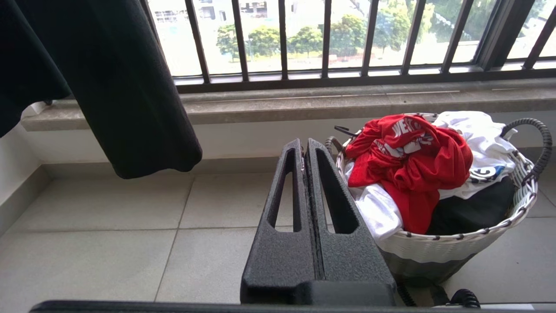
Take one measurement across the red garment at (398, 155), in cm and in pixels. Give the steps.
True span ≈ 19.2 cm
Edge pixels: (363, 128), (441, 188)
Apparent span = √((441 − 363)² + (188 − 128)²) = 98 px
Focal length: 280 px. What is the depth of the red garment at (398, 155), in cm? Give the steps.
Distance from the camera = focal length × true span / apparent span = 280 × 19.2 / 98 = 54.9 cm
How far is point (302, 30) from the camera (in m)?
0.834
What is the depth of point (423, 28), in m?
0.829
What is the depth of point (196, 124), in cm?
90.7
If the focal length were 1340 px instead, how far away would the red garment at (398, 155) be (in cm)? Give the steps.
Distance from the camera = focal length × true span / apparent span = 1340 × 19.2 / 98 = 262.5 cm
